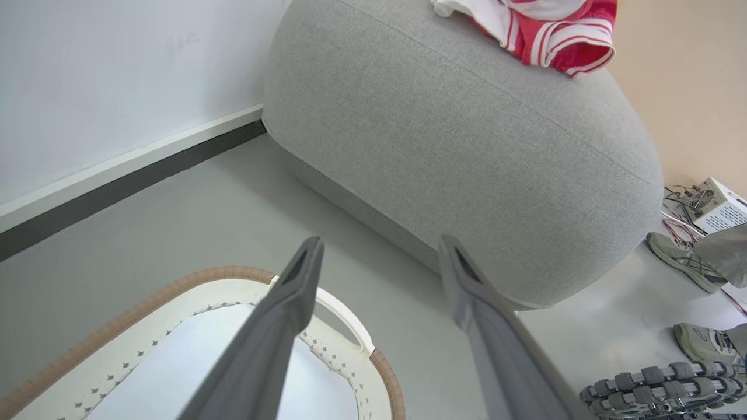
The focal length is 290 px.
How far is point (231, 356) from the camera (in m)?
0.061
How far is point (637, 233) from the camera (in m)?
0.323
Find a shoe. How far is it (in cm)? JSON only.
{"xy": [673, 249], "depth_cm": 84.4}
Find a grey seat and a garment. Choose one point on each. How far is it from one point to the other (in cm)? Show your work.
Grey seat: pixel (452, 140), depth ≈ 33.5 cm
Garment: pixel (553, 32), depth ≈ 30.9 cm
Difference in the image plane ≈ 16.1 cm
Depth difference = 33.5 - 30.9 = 2.6 cm
Distance = √(difference in the image plane² + depth difference²) = √(16.1² + 2.6²) = 16.3 cm
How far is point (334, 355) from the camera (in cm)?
28.2
